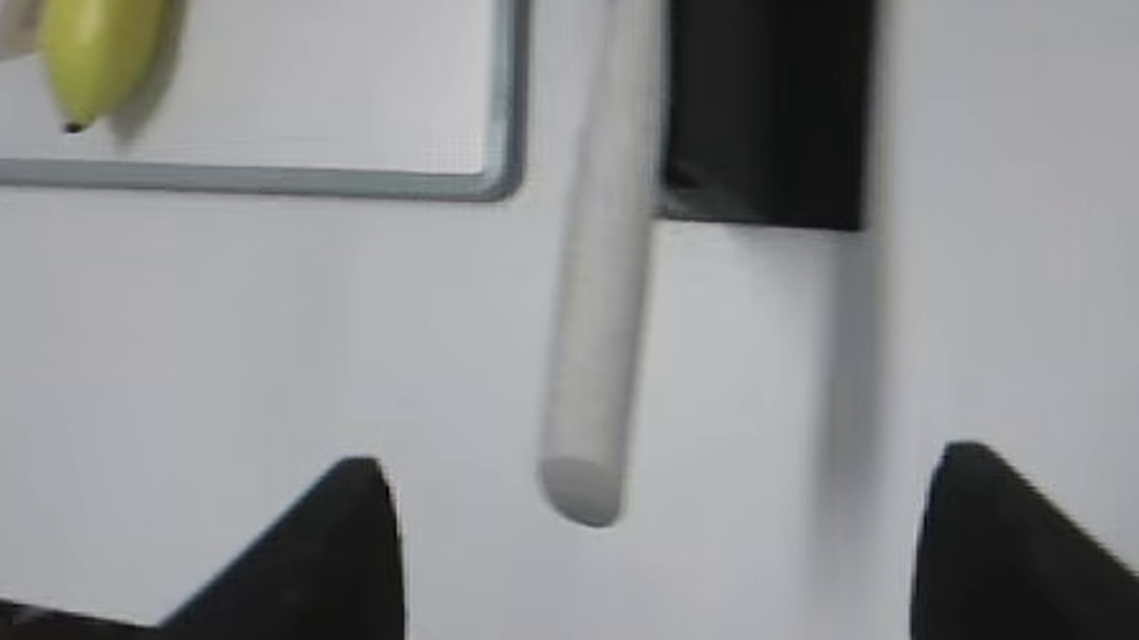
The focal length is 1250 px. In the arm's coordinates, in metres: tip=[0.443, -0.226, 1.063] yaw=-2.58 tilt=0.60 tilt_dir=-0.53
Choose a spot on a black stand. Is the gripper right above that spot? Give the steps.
Black stand: pixel (771, 8)
Spot straight below the gripper: (913, 455)
Error right in the image ≈ -0.035 m
Error up in the image ≈ 0.134 m
Image right, in the arm's axes = (cos(yaw), sin(yaw)) = (cos(-2.58), sin(-2.58)) = (-0.846, -0.533)
Image up, in the arm's axes = (-sin(yaw), cos(yaw)) = (0.533, -0.846)
Move = error right × image right + error up × image up = -0.035 × (-0.846, -0.533) + 0.134 × (0.533, -0.846) = (0.101, -0.095) m
Goal = tip + move = (0.443, -0.226) + (0.101, -0.095) = (0.544, -0.321) m
Length of the move = √(0.101² + (-0.095)²) = 0.139 m
Lined up (within 0.02 m)? 0.139 ≥ 0.02, so no
